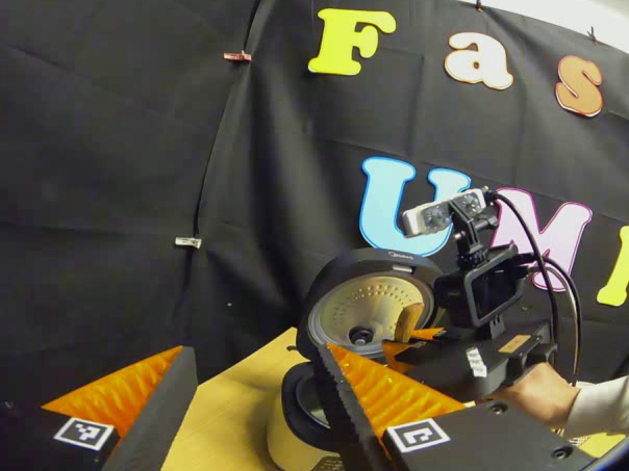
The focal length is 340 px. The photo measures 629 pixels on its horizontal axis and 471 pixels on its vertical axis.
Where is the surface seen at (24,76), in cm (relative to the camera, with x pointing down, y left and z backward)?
(-34.1, 55.4, -38.7)

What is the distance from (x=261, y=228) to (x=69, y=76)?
31.12 inches

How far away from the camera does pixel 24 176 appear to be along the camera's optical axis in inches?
18.59

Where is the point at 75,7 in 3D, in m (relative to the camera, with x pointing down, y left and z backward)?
(-0.559, 0.502, -0.414)

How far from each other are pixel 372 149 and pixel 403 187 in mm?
169

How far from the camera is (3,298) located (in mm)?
470

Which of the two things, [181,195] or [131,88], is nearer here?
[131,88]

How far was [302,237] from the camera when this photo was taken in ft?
3.487

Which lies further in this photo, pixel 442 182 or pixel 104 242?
pixel 442 182

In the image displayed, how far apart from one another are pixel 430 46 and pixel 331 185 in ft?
2.148

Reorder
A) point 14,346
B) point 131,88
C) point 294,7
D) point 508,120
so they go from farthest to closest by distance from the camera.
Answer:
point 294,7 → point 508,120 → point 131,88 → point 14,346

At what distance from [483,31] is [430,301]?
104.1 cm

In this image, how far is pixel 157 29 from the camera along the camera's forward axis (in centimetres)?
66.6

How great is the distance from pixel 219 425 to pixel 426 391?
1.816ft

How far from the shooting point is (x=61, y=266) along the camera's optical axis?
615mm

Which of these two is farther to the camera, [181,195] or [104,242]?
[181,195]

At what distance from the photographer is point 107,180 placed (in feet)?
2.267

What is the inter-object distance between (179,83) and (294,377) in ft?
2.996

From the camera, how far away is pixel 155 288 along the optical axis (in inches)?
37.48

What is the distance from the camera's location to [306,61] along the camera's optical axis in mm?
1037

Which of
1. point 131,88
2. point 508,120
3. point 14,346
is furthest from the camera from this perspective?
point 508,120

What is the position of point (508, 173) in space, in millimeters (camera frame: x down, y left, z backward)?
(-194, -612, -893)

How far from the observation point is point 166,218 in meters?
0.934
